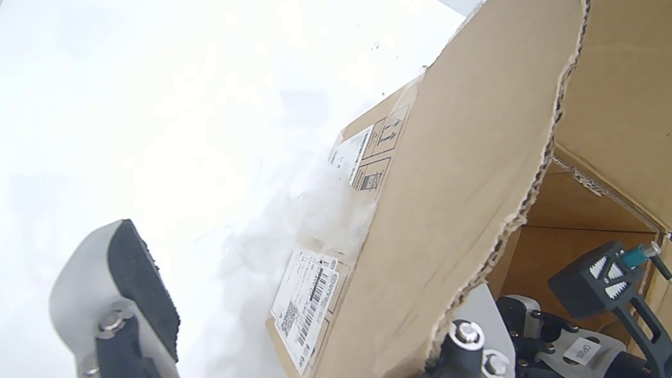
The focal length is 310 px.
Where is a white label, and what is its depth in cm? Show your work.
Pixel: (311, 278)
Endpoints: (286, 346), (320, 253)
Size in pixels = √((320 - 286)² + (346 - 253)²) = 99 px
True size ≈ 8.1 cm
Depth = focal length · true size / size in pixels = 310 · 8.1 / 99 = 25.4 cm
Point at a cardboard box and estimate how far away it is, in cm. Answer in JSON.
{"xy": [521, 137], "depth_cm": 8.2}
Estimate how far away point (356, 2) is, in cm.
33.9
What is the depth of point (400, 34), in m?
0.354
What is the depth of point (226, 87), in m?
0.314
